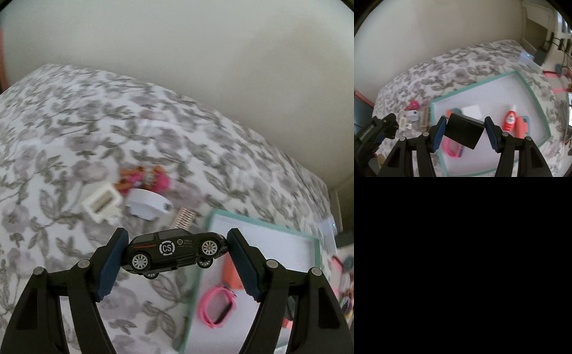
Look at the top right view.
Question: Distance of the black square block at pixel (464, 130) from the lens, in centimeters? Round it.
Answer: 10

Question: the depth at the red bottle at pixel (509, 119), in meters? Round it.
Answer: 0.17

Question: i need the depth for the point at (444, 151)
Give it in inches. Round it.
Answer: 8

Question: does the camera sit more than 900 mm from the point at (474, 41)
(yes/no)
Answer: No.

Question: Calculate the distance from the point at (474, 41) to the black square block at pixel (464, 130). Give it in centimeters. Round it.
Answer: 47

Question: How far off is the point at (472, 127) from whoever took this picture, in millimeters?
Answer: 102

